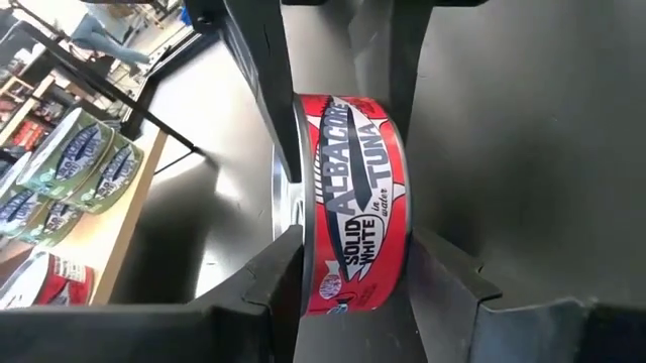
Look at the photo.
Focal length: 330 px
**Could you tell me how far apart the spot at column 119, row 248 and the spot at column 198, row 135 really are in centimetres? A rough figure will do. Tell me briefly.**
About 17 cm apart.

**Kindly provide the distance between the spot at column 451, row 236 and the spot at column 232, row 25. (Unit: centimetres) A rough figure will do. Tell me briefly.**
Estimated: 13 cm.

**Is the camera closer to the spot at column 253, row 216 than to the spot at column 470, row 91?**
no

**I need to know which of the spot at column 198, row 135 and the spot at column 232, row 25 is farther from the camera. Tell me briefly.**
The spot at column 198, row 135 is further away.

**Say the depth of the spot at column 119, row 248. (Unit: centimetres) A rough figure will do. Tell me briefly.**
I'd say 27 cm.

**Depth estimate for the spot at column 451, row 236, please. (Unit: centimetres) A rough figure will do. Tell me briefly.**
The depth is 16 cm.

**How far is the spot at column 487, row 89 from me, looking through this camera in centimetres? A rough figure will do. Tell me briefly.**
I'd say 20 cm.

